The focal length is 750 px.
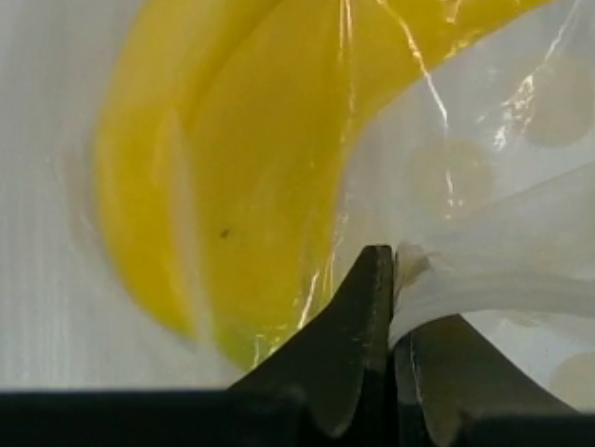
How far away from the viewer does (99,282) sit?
0.245m

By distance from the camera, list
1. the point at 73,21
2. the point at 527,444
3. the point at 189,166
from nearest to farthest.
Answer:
the point at 527,444 → the point at 189,166 → the point at 73,21

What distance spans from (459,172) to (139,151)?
0.114m

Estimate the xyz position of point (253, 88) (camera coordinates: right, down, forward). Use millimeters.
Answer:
(-12, -39, 213)

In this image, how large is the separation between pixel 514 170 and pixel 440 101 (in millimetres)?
38

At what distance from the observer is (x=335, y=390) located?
3.22 inches

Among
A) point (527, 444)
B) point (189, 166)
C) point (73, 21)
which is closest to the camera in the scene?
point (527, 444)

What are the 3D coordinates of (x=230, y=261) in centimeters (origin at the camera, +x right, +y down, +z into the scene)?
(-1.8, 1.0, 20.9)

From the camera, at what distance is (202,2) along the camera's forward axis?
0.711ft

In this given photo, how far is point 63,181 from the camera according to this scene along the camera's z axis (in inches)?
9.37

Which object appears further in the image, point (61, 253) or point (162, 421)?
point (61, 253)

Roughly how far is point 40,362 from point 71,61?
92 mm

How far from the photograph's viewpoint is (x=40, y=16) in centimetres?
23.2

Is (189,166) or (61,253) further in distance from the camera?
(61,253)

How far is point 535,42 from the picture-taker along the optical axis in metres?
0.273

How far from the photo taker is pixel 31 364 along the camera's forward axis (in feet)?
0.782

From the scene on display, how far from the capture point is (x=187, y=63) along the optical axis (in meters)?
0.212

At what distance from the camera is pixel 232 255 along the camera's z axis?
20.9 centimetres

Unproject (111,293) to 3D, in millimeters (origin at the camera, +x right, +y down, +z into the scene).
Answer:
(-58, 22, 246)

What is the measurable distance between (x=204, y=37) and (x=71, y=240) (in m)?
0.077

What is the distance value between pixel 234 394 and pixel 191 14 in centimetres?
19.5

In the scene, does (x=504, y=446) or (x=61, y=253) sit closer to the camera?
(x=504, y=446)
